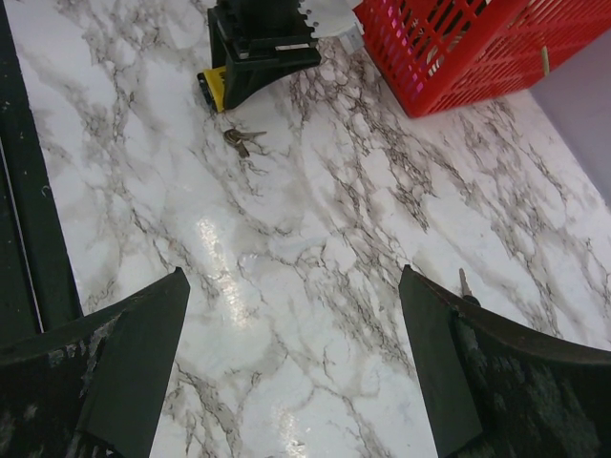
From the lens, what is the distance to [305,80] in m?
0.508

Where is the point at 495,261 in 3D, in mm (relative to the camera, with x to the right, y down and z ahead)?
(238, 39, 472)

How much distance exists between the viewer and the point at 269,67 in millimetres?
383

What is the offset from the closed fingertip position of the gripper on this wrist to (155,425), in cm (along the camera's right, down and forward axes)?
(-4.3, 4.2, -3.1)

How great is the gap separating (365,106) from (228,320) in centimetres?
33.9

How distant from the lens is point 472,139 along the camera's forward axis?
0.546m

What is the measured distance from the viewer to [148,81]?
446 millimetres

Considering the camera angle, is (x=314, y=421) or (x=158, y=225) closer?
(x=314, y=421)

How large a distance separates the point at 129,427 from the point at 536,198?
0.582 m

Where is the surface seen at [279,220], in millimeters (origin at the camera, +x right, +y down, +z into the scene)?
(-32, -11, 419)

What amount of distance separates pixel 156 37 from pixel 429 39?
1.119 feet

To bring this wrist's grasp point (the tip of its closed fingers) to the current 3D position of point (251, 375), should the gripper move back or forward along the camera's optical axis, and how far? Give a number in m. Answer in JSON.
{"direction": "forward", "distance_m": 0.202}

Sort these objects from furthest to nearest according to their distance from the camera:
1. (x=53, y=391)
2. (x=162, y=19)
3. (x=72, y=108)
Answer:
(x=162, y=19)
(x=72, y=108)
(x=53, y=391)

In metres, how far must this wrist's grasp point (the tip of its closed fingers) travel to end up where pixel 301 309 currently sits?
0.245

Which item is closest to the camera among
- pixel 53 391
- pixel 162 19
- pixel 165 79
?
pixel 53 391

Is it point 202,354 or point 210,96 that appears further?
point 210,96

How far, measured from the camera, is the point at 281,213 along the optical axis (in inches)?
16.63

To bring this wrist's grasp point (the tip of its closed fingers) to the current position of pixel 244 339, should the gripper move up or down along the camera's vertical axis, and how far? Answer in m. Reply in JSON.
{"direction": "down", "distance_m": 0.085}

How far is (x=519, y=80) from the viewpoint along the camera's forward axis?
21.66 inches

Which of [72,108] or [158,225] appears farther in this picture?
[72,108]

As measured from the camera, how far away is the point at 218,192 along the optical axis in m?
0.413

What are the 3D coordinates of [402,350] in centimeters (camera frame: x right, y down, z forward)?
(10.0, 12.7, 39.7)

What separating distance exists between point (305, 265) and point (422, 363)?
286 millimetres

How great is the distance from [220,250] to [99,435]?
307mm

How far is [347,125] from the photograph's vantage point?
1.627ft

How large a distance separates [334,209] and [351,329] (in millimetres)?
139

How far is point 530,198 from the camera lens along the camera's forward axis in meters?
0.530
